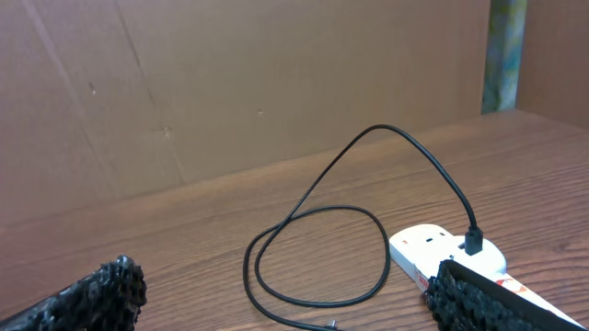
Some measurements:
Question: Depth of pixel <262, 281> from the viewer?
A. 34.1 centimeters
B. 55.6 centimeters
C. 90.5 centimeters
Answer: A

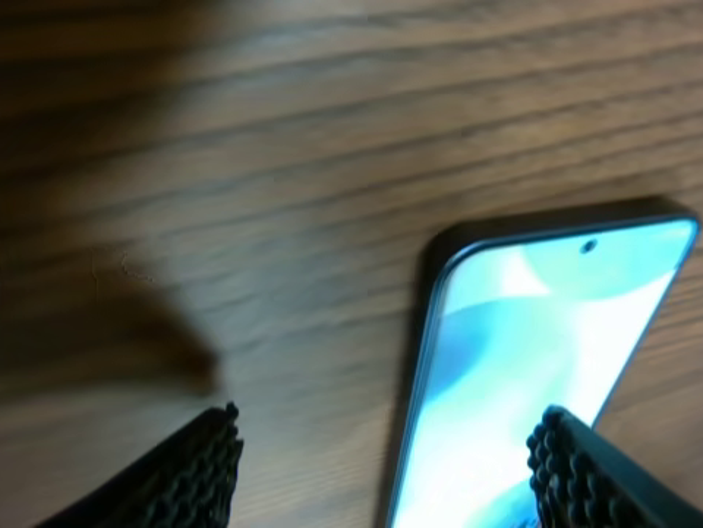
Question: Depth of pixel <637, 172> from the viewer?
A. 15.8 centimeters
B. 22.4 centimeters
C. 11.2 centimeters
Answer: C

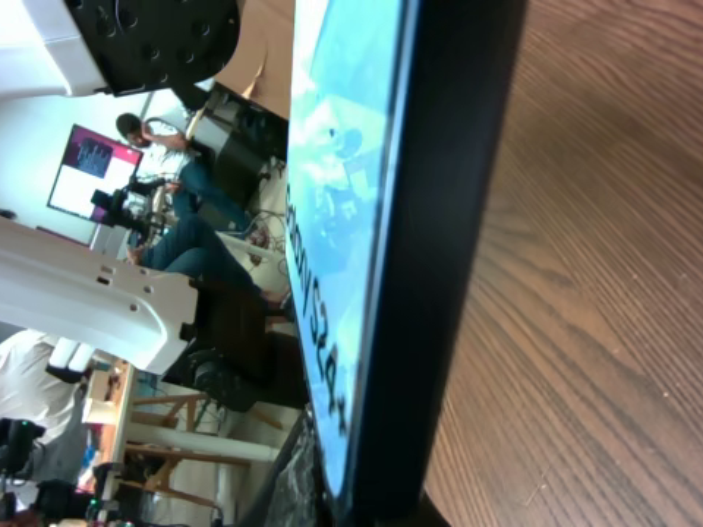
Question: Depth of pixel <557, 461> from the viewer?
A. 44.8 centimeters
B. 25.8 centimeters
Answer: B

